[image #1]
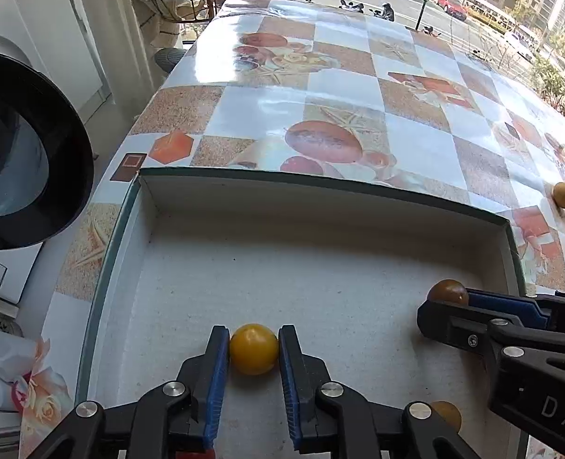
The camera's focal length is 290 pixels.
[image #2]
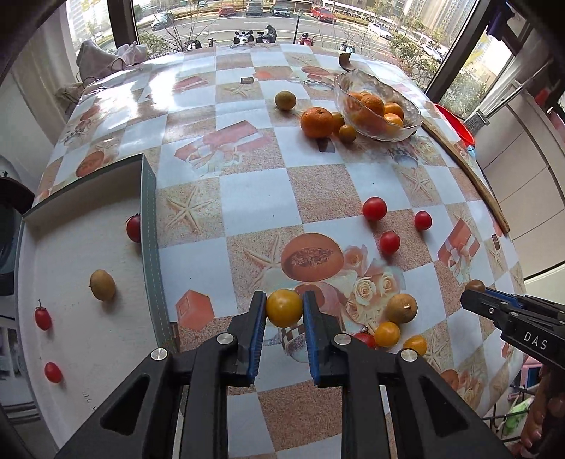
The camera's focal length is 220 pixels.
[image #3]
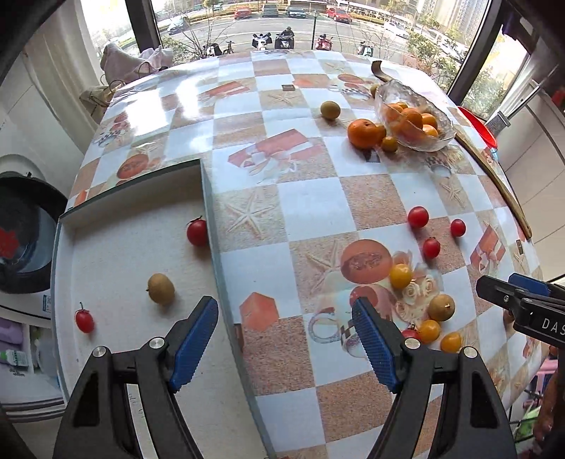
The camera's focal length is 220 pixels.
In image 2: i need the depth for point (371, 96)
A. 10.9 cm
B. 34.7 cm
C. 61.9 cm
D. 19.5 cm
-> D
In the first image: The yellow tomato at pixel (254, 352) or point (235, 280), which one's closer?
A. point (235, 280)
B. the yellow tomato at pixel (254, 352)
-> B
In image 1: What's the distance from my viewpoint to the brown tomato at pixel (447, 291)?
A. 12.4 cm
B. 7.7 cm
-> A
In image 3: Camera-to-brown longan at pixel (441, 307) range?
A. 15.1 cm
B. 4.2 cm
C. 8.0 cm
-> A
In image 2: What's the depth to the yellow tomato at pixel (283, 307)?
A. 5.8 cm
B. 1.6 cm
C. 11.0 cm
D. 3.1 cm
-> C
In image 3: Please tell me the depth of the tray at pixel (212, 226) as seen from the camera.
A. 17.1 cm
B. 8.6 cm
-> A
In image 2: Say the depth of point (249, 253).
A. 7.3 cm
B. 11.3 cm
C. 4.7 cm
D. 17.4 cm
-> D
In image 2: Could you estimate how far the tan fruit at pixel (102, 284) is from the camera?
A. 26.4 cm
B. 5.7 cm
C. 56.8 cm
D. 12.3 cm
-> D
